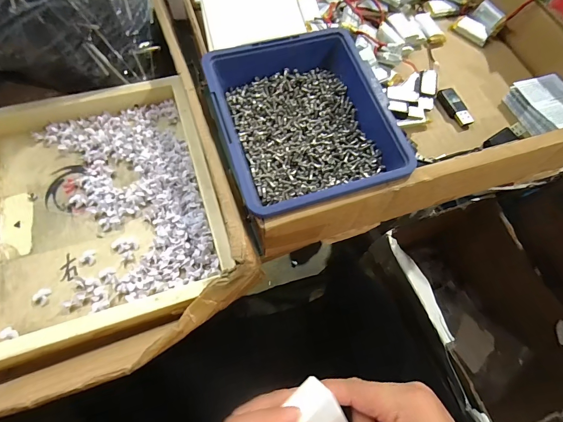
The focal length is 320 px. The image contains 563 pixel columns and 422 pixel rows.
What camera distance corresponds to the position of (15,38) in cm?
23.9

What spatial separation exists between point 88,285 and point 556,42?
0.469m

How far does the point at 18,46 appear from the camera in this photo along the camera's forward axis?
0.802 feet

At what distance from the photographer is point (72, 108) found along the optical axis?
27.0cm

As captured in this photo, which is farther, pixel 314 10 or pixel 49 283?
pixel 314 10

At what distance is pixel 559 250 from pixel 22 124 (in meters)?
0.939

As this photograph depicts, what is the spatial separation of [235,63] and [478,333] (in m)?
0.807

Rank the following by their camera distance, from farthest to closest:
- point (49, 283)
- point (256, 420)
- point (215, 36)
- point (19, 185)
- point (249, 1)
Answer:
point (249, 1) > point (215, 36) > point (19, 185) > point (49, 283) > point (256, 420)

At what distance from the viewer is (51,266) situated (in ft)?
0.746

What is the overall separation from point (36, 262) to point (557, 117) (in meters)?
0.445

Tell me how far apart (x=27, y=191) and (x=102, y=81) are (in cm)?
10.6

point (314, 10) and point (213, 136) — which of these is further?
point (314, 10)

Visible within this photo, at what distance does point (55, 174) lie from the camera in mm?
258

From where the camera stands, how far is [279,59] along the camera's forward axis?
0.861 ft

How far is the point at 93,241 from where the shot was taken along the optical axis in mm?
237

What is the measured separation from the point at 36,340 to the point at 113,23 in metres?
0.236

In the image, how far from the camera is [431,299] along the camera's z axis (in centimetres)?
61.8

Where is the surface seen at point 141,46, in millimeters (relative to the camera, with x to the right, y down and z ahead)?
(-119, -140, 273)

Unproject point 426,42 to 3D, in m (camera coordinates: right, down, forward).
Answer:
(0.159, -0.185, 0.349)

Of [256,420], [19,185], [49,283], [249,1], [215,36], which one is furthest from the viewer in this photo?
[249,1]

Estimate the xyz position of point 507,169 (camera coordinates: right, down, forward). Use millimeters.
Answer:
(181, -34, 255)

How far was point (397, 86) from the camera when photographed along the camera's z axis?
32.2 cm

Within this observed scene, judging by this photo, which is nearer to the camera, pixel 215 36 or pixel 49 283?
pixel 49 283
